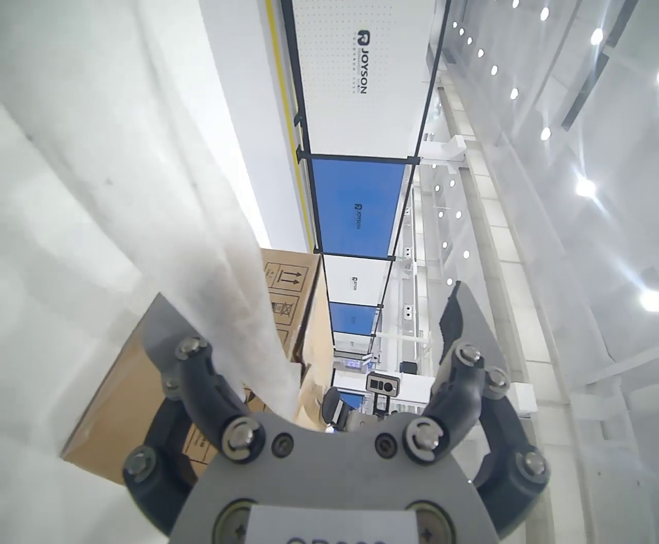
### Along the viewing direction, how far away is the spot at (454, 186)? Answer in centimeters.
Roughly 645.6 centimeters

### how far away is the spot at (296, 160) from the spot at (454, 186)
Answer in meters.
Roughly 5.587 meters

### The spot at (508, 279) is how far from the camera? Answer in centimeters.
Roughly 498.8 centimeters

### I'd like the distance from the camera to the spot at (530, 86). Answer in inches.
Roughly 174.7 inches

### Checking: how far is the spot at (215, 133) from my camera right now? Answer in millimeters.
Roughly 317 millimeters

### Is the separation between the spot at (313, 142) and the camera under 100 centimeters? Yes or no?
No

